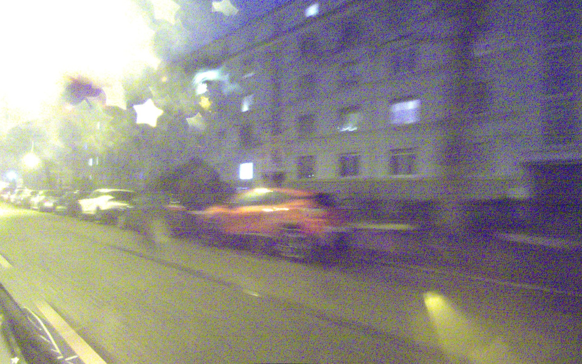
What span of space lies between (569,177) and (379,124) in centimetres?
928

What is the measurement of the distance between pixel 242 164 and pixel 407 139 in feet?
49.2

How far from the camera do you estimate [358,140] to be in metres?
19.7

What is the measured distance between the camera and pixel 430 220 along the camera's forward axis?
10.0 metres

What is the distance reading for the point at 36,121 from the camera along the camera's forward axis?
36564 mm

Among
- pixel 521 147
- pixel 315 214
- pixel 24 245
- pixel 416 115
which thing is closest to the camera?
pixel 315 214

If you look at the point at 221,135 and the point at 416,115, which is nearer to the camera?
the point at 416,115

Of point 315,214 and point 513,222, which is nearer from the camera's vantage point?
point 315,214

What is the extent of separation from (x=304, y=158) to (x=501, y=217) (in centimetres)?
1507

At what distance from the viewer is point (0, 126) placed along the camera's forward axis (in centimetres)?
3608

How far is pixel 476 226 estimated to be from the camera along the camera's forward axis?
9151 millimetres

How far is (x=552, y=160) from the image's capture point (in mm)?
13272

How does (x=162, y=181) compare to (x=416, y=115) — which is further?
(x=162, y=181)

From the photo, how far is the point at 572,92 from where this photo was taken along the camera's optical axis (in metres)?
13.5

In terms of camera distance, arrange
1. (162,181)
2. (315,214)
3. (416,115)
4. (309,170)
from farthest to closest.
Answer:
(162,181) → (309,170) → (416,115) → (315,214)

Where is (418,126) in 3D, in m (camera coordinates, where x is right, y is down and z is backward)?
(7.51, -2.99, -17.25)

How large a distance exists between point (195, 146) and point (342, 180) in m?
18.4

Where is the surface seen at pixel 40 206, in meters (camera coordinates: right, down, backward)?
(-16.49, 1.66, -20.25)

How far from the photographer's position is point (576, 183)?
1330 centimetres

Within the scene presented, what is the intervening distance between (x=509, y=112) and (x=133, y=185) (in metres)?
41.9

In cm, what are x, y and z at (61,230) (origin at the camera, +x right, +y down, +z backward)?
(-787, 170, -1057)

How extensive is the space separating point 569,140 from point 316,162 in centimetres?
1337

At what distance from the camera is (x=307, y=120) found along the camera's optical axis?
22687 millimetres
